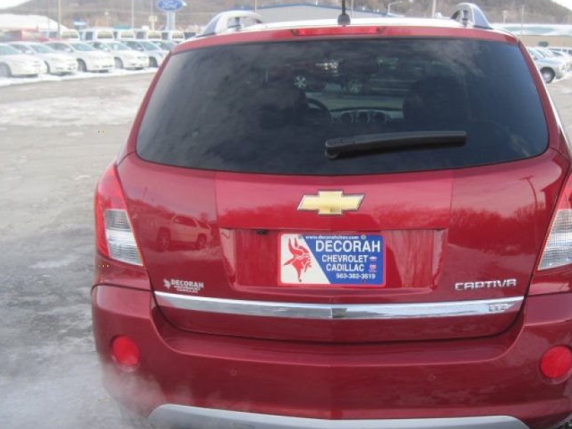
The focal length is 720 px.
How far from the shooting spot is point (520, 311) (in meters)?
2.45

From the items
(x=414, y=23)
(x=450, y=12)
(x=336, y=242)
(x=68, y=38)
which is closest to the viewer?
(x=336, y=242)

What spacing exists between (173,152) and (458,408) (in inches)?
52.7

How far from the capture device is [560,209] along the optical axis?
2.47 m

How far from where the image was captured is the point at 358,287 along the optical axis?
2405mm

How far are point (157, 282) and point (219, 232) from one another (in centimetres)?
32

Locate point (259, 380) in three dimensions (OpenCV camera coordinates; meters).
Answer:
(-0.09, 0.56, 2.44)

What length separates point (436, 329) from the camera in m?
2.43

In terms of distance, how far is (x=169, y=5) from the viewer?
2393 inches

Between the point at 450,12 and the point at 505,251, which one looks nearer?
the point at 505,251

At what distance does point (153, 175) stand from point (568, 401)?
1.66 metres

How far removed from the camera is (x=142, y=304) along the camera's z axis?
259cm

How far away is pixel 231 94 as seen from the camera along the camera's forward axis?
269 centimetres

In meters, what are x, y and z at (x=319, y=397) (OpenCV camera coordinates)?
(0.11, 0.61, 2.42)

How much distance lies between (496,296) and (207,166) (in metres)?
1.08

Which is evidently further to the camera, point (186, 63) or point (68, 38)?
point (68, 38)

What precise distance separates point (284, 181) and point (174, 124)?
22.1 inches

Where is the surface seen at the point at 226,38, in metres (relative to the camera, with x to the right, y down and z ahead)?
(-0.23, -0.69, 2.84)

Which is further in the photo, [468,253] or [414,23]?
[414,23]

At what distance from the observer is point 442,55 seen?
8.78 ft

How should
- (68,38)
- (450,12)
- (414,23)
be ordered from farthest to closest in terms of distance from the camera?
(68,38), (450,12), (414,23)

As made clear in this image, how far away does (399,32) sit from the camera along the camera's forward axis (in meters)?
2.70

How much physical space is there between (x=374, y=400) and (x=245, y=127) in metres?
1.05
